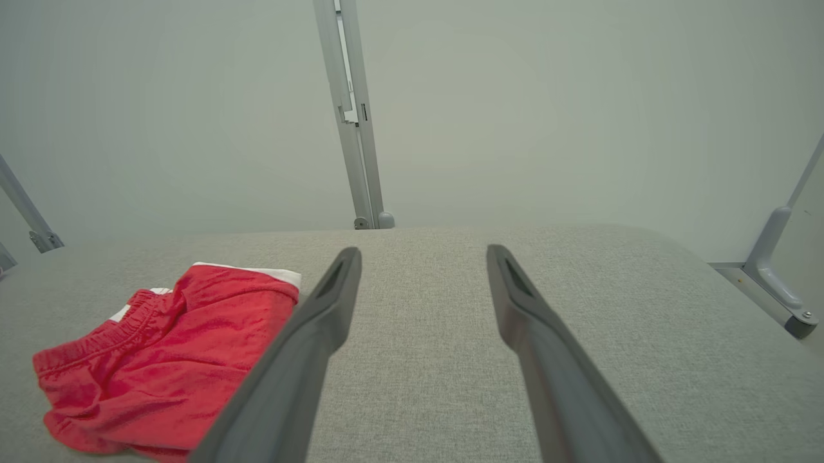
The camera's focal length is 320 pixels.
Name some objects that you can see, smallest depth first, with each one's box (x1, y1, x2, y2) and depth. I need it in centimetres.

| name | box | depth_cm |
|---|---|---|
| red cloth shorts | [33, 263, 300, 462] | 22.1 |
| grey metal frame | [314, 0, 377, 229] | 61.0 |

